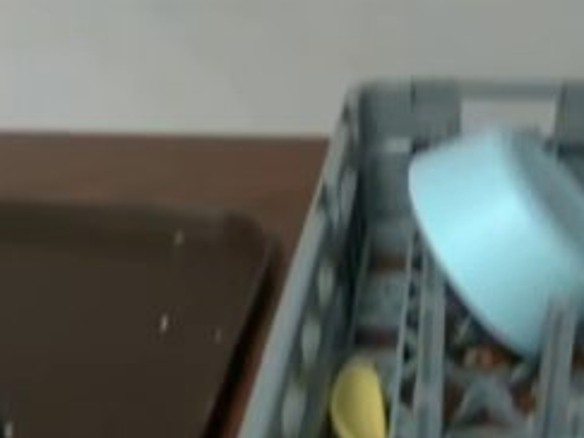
the spot at pixel (219,261) vs the spot at pixel (87,400) farther: The spot at pixel (219,261)
the spot at pixel (188,95) depth estimate: 65 cm
est. distance the spot at pixel (568,285) to the spot at pixel (200,90): 39 cm
the spot at pixel (200,90) z distance from camera: 65 cm
distance the spot at pixel (340,302) to the spot at pixel (219,261): 14 cm
the spot at pixel (450,200) z distance from camera: 35 cm
the spot at pixel (340,302) z distance from camera: 39 cm
